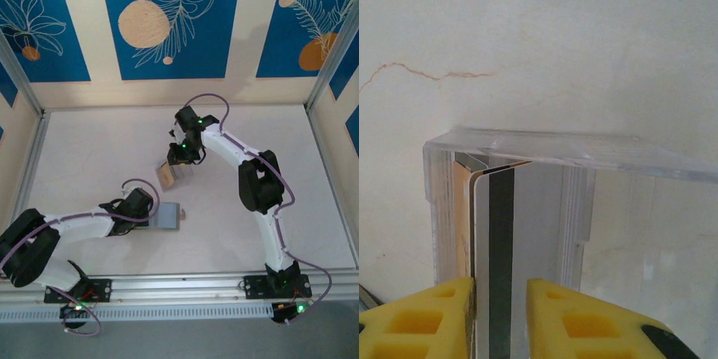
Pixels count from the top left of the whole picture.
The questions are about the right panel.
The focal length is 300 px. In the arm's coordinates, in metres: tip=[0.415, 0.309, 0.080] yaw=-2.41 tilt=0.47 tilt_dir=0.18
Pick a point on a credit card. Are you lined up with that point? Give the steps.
Credit card: at (501, 222)
Spot straight below the gripper: (511, 278)
Error right in the picture ≈ -0.003 m
Error up in the picture ≈ 0.020 m
Picture right, in the arm's axes = (cos(yaw), sin(yaw)) = (cos(-2.41), sin(-2.41)) = (-0.744, -0.668)
Picture up, in the arm's axes = (-sin(yaw), cos(yaw)) = (0.668, -0.744)
Move = error right * picture right + error up * picture up = -0.003 * (-0.744, -0.668) + 0.020 * (0.668, -0.744) = (0.016, -0.013) m
Target = tip + move = (0.415, 0.309) + (0.016, -0.013) = (0.431, 0.296) m
Distance to move = sqrt(0.016^2 + (-0.013)^2) = 0.021 m
Lined up (within 0.02 m)? 0.021 >= 0.02, so no
